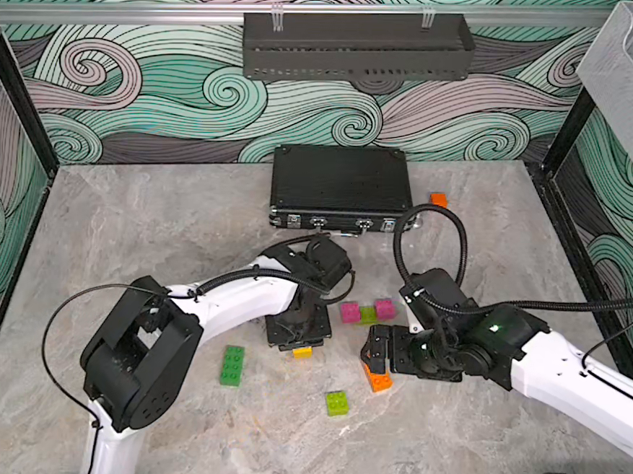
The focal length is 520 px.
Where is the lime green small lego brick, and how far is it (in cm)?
(336, 402), 86.3 cm
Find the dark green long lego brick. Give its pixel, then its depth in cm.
(234, 361), 91.0 cm
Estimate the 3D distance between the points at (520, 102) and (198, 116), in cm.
71.5
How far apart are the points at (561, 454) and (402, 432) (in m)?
0.25
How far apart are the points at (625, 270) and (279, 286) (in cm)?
78.0
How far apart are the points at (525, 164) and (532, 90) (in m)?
0.20
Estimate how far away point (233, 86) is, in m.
1.13
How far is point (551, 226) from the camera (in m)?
1.13
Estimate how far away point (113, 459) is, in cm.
56.8
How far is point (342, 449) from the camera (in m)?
0.83
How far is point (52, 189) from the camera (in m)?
1.20
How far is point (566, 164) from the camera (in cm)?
123.4
